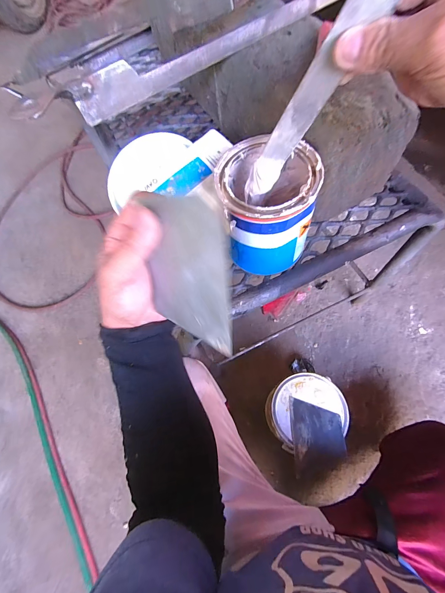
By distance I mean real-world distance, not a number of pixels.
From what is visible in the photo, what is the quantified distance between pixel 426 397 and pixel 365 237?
609mm

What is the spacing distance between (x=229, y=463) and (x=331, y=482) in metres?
0.47

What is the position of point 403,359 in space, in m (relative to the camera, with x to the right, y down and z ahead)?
(0.497, 0.173, 0.759)

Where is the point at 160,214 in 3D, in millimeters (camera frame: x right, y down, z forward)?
(-45, -59, 200)

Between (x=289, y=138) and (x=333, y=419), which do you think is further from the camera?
(x=333, y=419)

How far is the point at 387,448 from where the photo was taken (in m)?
0.58

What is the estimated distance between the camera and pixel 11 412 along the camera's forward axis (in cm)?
78.9

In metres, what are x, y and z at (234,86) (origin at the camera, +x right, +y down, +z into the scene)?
(0.015, -0.266, 0.351)

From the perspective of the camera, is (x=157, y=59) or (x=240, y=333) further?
(x=240, y=333)

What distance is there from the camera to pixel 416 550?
0.40 m

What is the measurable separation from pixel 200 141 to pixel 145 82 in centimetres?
8.0

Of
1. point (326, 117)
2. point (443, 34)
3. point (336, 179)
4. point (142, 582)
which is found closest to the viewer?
point (443, 34)

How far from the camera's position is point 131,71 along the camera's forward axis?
0.942 feet

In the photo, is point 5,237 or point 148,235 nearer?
point 148,235

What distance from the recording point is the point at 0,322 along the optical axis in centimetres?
91.5

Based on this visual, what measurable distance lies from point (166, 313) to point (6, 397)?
2.854 feet

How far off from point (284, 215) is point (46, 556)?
0.94 meters

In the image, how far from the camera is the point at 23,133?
50.23 inches

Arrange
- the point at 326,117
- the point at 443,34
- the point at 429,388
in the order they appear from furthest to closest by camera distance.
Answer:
the point at 429,388 → the point at 326,117 → the point at 443,34

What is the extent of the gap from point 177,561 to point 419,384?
77.0 cm

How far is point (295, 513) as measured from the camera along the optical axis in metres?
0.38

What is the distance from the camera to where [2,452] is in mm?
770

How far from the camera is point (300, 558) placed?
0.26m
